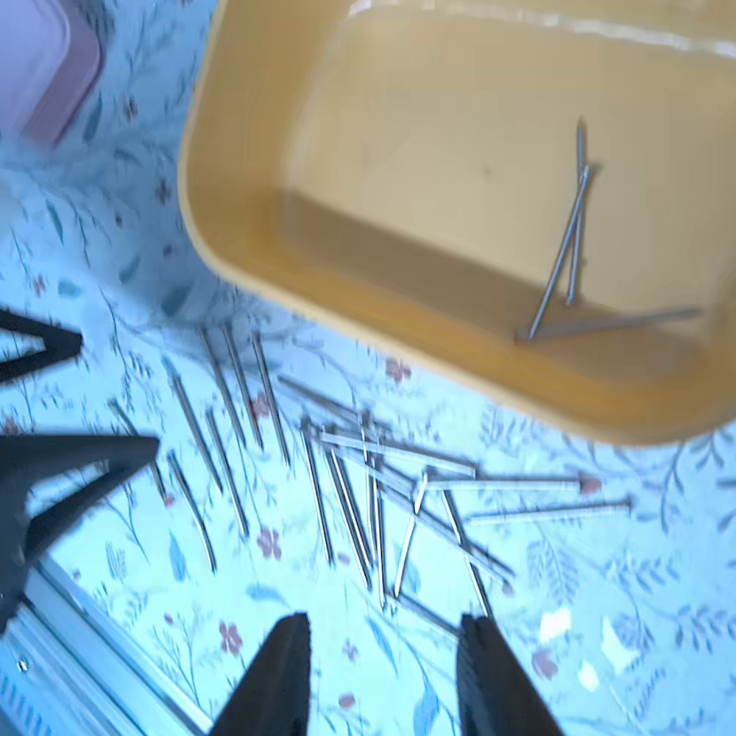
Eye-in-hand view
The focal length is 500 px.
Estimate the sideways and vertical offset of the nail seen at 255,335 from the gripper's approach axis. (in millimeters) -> 81 left, 31 down
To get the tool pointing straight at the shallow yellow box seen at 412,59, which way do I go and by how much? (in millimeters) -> 9 right, 102 up
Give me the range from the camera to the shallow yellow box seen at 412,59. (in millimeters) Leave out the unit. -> 251
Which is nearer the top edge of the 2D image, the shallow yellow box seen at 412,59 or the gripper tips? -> the shallow yellow box seen at 412,59
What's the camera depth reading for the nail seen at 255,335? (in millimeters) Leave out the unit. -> 290
